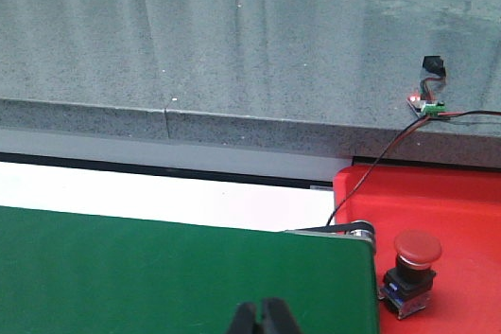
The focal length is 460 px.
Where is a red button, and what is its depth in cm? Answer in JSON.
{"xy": [417, 247], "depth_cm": 38.3}
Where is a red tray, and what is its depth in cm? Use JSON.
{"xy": [495, 307], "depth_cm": 42.9}
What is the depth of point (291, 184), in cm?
58.4
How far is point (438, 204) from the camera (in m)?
0.544
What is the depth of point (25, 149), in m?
0.612
